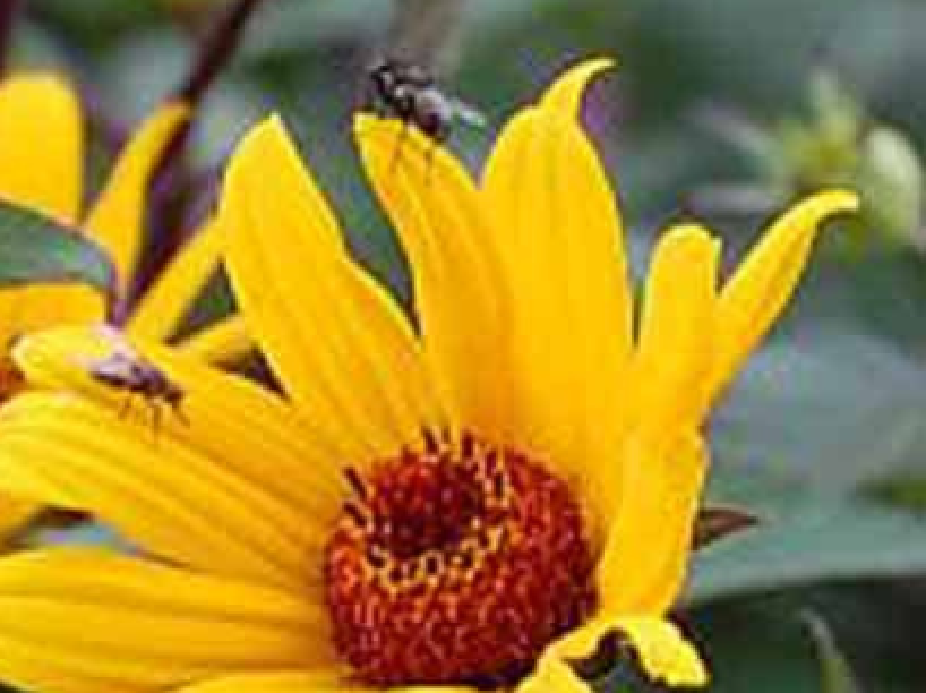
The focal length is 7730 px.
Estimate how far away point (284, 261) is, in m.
0.526
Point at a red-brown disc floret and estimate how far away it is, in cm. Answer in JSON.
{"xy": [456, 567], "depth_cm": 51.7}
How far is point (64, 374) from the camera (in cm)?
53.3
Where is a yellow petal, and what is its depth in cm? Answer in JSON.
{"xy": [562, 291], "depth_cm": 51.3}
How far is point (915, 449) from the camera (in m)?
0.648
